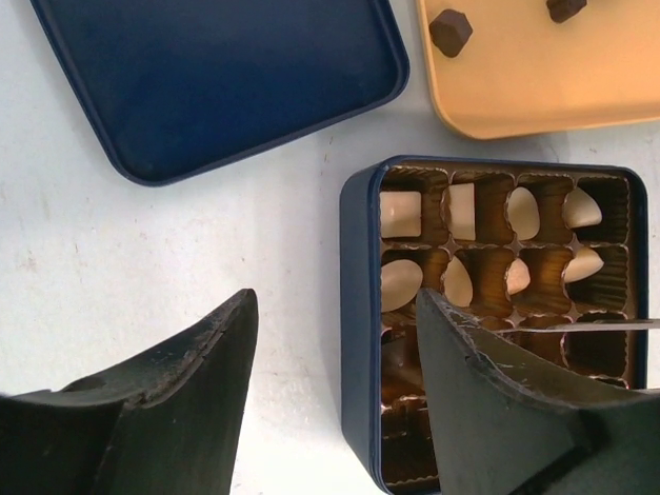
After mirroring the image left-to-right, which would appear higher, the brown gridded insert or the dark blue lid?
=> the dark blue lid
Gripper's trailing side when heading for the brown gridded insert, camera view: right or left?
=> left
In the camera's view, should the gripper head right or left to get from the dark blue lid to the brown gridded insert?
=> right
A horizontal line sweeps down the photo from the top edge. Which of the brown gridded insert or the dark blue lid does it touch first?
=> the dark blue lid
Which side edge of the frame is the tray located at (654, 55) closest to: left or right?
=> right
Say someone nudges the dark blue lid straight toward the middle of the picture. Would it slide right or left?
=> right
